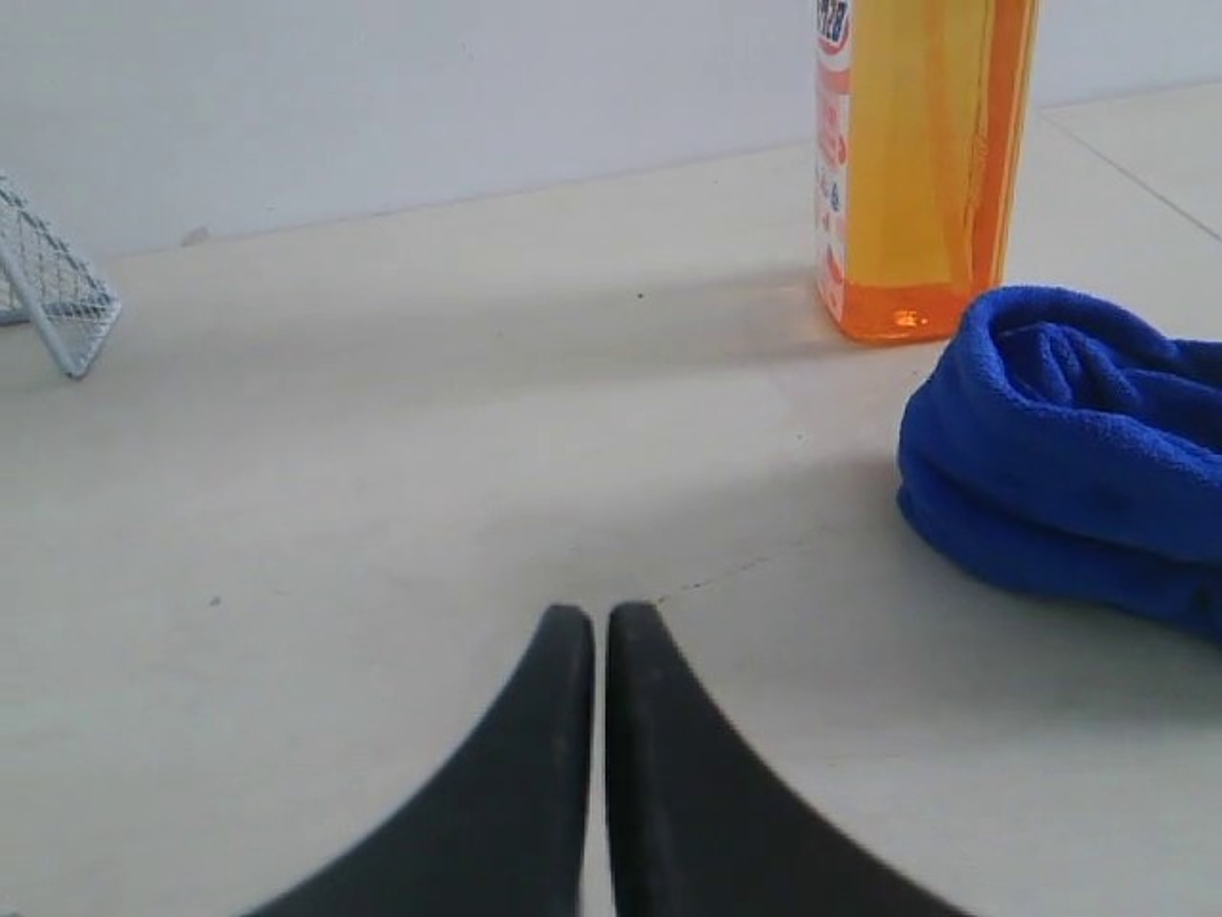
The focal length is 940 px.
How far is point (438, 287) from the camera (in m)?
0.57
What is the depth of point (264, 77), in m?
0.60
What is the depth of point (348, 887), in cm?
6.1
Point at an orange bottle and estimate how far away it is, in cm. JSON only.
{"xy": [923, 77], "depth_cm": 38.4}
